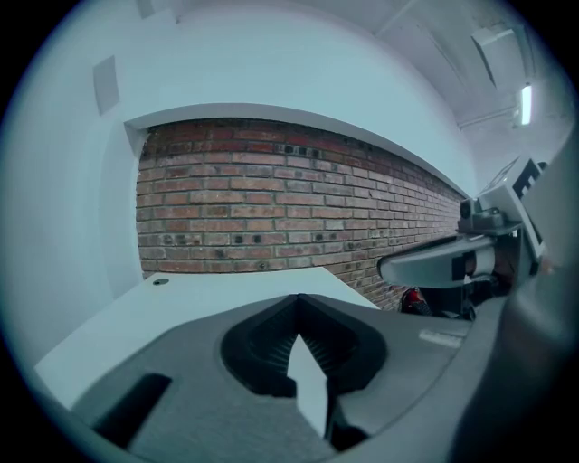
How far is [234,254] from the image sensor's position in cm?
55.3

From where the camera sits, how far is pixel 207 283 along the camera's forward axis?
0.451 metres

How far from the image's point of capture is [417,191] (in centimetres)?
86.1

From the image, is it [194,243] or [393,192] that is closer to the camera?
[194,243]

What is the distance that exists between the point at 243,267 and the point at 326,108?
30.31 inches

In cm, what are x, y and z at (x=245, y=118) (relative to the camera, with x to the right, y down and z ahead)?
(-21.6, -52.1, 50.6)

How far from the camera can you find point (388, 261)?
0.103 meters

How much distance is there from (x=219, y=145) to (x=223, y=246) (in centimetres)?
44.0

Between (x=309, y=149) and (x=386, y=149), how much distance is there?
51.7 centimetres

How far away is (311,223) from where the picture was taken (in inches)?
24.94

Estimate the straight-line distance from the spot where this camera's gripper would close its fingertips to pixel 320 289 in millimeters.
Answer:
375

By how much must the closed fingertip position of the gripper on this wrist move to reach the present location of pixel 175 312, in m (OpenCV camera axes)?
(-0.321, 0.166, 0.159)

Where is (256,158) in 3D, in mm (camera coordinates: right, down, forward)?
(-156, -314, 543)

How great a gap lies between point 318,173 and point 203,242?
609mm

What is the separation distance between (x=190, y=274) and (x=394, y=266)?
0.681m

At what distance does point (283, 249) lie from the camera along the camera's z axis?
607 mm

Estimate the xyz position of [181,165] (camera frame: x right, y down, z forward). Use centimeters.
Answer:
(-47.6, -28.0, 45.9)

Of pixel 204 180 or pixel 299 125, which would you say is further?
pixel 299 125

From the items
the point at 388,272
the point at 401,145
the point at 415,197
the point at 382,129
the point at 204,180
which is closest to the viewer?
the point at 388,272

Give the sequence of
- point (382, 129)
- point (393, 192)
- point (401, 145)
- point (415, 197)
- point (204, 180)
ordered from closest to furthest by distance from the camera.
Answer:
1. point (204, 180)
2. point (382, 129)
3. point (401, 145)
4. point (393, 192)
5. point (415, 197)

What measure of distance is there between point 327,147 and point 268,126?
31.1cm

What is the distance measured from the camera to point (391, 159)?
2.469ft

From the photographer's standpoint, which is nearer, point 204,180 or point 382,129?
point 204,180

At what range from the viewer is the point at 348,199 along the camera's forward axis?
0.679 metres

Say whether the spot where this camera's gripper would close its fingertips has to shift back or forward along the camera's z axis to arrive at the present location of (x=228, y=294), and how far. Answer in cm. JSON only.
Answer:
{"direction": "forward", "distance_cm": 29.0}

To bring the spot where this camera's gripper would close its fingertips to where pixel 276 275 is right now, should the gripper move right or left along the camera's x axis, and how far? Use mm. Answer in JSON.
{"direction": "left", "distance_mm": 77}

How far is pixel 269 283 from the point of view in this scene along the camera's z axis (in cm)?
49.2
